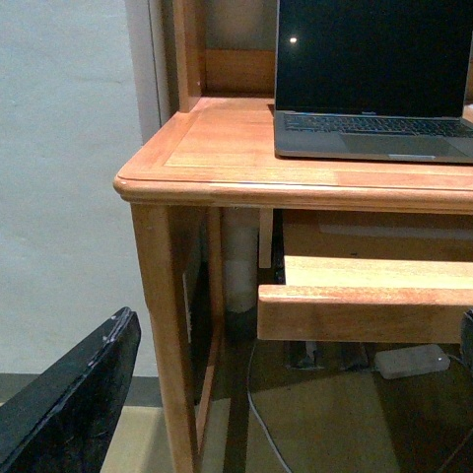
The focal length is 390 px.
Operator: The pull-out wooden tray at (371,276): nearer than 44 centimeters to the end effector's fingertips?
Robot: Yep.
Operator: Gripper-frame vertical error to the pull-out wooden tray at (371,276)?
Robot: 15.4 centimeters down.
